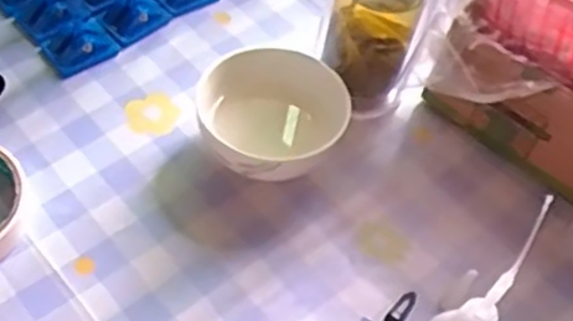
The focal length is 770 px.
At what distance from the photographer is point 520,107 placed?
45.8 cm

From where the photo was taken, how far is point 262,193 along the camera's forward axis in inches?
18.34

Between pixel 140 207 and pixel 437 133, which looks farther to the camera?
pixel 437 133

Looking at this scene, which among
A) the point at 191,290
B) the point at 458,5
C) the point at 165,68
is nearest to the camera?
the point at 191,290

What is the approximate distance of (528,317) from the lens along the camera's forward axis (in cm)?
44.2

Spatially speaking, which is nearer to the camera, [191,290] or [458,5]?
[191,290]

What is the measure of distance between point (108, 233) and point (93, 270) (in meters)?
0.025

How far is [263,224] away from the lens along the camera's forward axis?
0.453m

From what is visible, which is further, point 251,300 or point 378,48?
point 378,48

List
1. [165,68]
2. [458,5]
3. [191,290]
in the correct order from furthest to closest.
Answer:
[165,68] → [458,5] → [191,290]

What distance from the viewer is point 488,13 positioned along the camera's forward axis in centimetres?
47.9

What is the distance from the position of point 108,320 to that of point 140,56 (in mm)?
200

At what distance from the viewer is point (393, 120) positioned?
1.707 ft

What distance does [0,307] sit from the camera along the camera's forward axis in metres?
0.398

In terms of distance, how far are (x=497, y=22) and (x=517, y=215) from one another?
4.55 inches

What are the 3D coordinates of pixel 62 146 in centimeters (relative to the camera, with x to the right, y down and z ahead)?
(-14.0, -0.9, 47.1)

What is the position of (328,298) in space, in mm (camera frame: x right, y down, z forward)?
(23, 77, 431)

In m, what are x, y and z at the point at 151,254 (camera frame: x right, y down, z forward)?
(-0.077, 0.054, 0.432)

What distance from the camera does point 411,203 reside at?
0.482m

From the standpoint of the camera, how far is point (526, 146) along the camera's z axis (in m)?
0.492

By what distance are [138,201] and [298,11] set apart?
20.3cm

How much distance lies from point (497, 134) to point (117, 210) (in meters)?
0.239

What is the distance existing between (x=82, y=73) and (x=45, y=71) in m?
0.025
